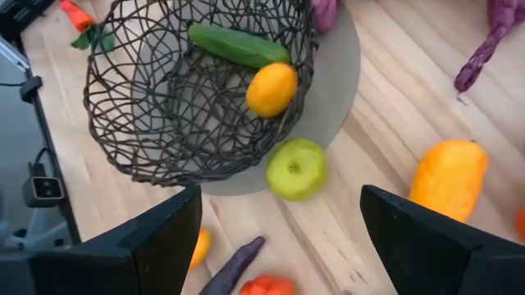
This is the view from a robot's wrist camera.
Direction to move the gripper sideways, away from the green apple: left.
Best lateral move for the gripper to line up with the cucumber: left.
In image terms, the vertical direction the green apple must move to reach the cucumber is up.
